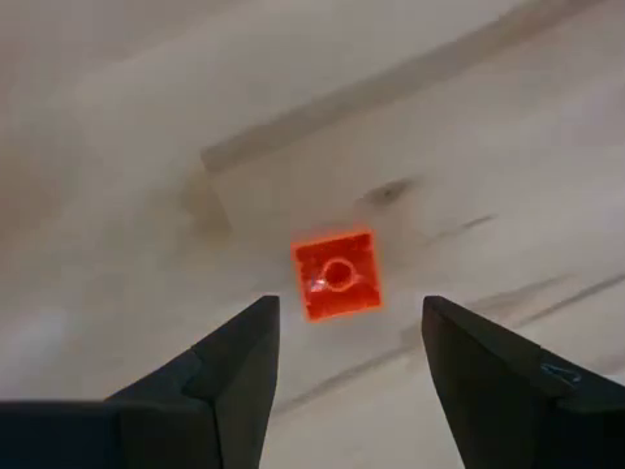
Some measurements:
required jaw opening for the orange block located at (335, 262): 3.1 cm
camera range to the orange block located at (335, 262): 16.4 cm
